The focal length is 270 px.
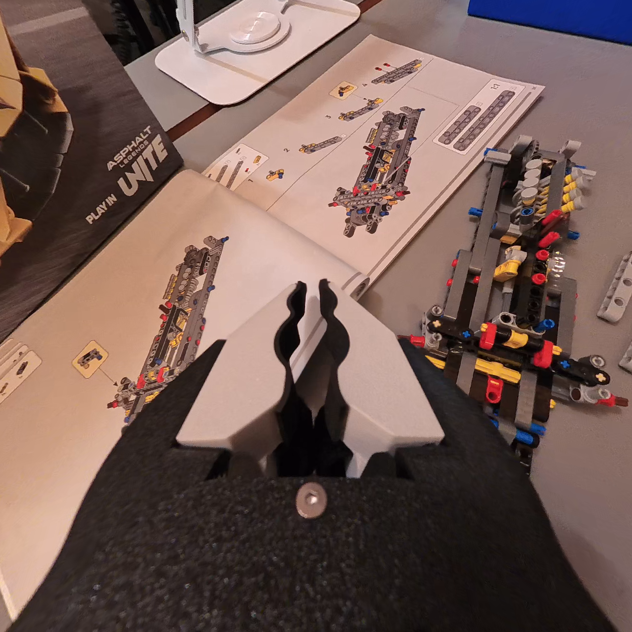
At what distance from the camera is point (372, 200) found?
0.700 feet

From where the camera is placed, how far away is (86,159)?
194 millimetres

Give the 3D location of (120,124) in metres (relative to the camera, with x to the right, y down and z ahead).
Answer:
(-0.148, -0.146, 0.201)

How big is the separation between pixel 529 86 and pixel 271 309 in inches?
12.67

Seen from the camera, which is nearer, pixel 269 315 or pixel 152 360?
pixel 269 315

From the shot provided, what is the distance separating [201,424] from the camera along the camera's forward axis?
2.64 inches

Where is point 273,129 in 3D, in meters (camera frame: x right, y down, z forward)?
(-0.042, -0.181, 0.258)

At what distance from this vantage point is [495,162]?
0.664ft

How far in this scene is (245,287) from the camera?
0.605 ft

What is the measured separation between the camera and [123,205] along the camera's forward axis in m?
0.229

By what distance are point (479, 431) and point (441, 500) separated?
25 mm

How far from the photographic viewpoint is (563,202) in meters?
0.163

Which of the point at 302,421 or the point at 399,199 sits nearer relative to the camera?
the point at 302,421

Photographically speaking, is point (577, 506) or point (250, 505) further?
point (577, 506)

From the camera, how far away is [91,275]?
0.713 feet

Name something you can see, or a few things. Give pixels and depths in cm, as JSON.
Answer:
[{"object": "partly built chassis", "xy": [513, 307], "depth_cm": 15.3}, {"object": "loose grey beam", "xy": [619, 290], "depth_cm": 16.4}, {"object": "open instruction booklet", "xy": [280, 219], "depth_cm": 21.5}]

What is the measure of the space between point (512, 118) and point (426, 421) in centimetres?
29.1

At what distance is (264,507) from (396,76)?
1.206 feet
